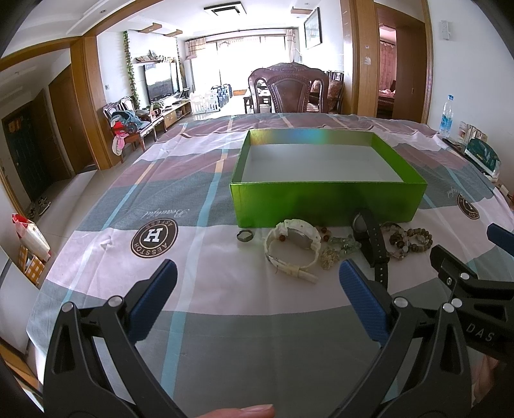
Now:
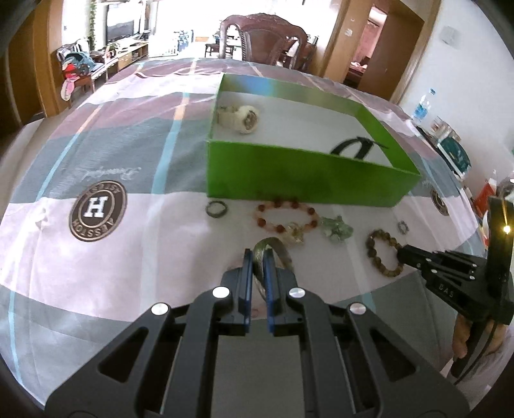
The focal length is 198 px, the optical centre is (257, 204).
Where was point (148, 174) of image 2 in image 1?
[194, 213]
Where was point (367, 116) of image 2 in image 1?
[379, 144]
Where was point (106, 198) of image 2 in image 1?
[161, 229]
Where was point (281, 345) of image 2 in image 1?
[285, 338]
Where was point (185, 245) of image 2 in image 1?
[219, 260]
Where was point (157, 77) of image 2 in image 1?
[200, 137]
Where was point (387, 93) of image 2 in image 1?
[418, 113]
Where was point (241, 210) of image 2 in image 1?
[264, 235]
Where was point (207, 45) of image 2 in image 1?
[245, 98]
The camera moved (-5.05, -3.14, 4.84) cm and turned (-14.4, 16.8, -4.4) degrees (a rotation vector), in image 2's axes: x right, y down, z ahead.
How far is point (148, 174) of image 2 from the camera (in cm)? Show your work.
In image 1: (194, 213)
Lens distortion: too large to triangulate
Estimated depth ≈ 20.7 cm
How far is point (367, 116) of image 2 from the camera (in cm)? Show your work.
In image 1: (379, 144)
Lens distortion: too large to triangulate
Estimated depth ≈ 30.8 cm
